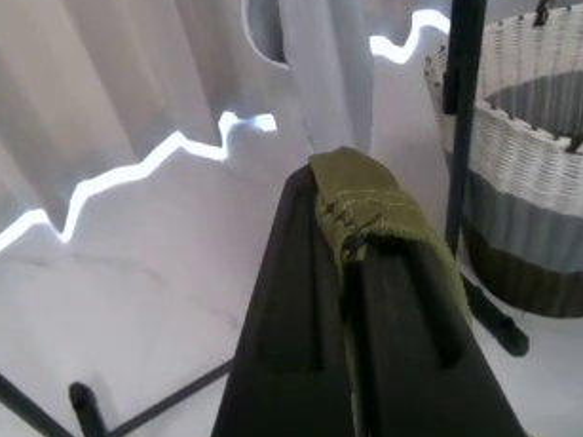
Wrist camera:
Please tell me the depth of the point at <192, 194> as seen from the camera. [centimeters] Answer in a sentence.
The estimated depth of the point at <192, 194> from the camera is 145.2 cm.
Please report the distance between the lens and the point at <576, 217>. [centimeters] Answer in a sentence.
The camera sees the point at <576, 217> at a depth of 91.7 cm.
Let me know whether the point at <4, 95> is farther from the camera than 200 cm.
no
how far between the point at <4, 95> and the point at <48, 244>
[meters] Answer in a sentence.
The point at <4, 95> and the point at <48, 244> are 0.351 m apart.
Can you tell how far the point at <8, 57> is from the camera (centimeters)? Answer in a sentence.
Relative to the camera, the point at <8, 57> sits at a depth of 119.8 cm.
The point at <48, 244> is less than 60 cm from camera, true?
no
